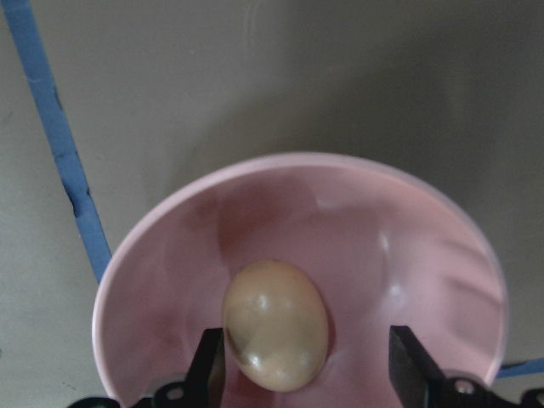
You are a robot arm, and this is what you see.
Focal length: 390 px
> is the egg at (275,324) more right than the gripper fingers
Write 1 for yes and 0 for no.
0
